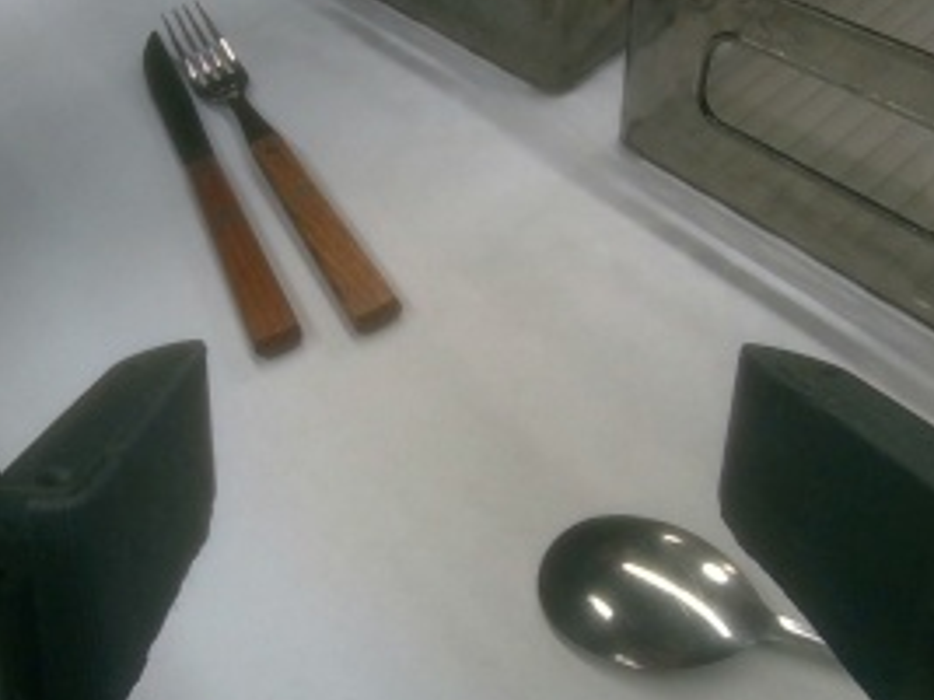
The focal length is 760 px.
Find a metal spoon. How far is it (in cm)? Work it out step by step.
Location: (655, 589)
Endpoints: (682, 530), (682, 666)
Apparent size = 666 − 530 = 136 px
True size ≈ 3.3 cm
Depth = focal length × true size / apparent size = 760 × 3.3 / 136 = 18.4 cm
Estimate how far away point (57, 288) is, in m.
0.277
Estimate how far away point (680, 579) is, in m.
0.187
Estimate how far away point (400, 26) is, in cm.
33.8
